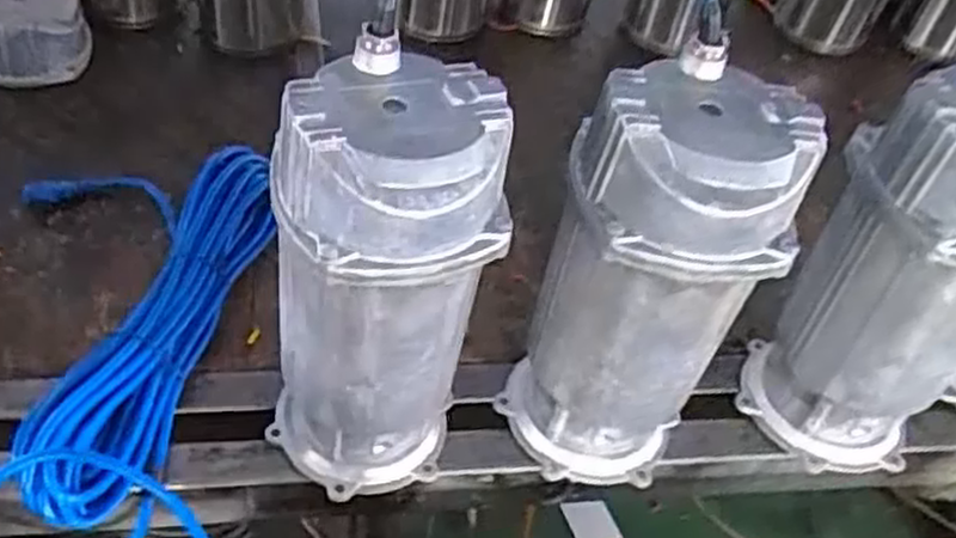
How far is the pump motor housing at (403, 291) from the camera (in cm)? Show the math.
Edges: (368, 23), (362, 494)
Physical size ≈ 29.8 cm
Size in the image = √((368 - 362)² + (494 - 23)²) = 471 px
Focal length ≈ 910 px
Depth = focal length × physical size / size in the image = 910 × 29.8 / 471 = 57.6 cm
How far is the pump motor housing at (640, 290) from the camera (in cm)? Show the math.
Edges: (712, 49), (585, 484)
Physical size ≈ 30.2 cm
Size in the image = √((712 - 585)² + (484 - 49)²) = 453 px
Depth = focal length × physical size / size in the image = 910 × 30.2 / 453 = 60.7 cm
